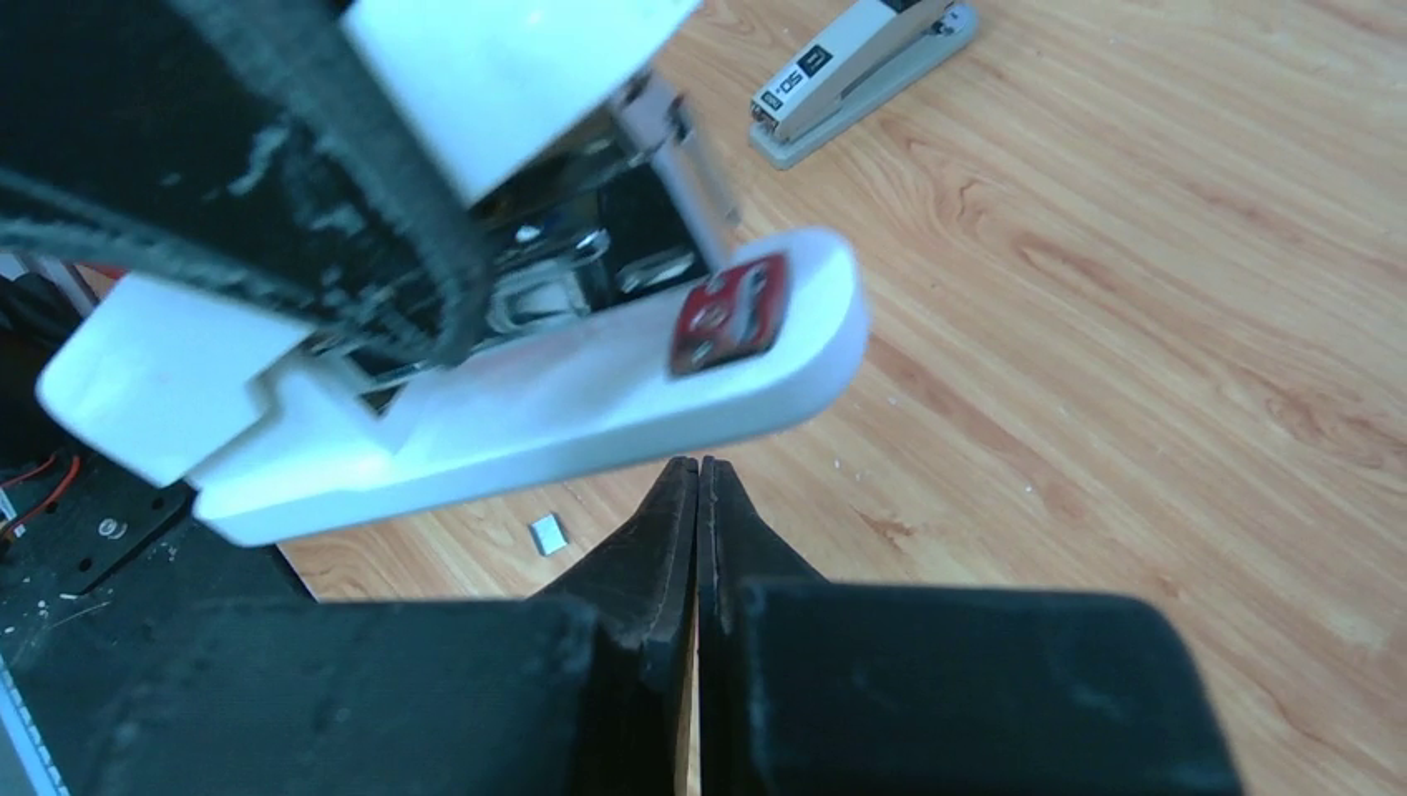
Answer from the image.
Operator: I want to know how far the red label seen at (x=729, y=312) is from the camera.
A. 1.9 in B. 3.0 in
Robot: B. 3.0 in
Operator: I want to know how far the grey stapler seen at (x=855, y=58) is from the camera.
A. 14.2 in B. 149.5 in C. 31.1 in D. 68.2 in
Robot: A. 14.2 in
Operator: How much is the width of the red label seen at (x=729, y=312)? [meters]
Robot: 0.013 m
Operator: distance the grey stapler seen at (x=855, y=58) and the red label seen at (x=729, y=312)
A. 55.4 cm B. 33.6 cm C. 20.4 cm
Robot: B. 33.6 cm
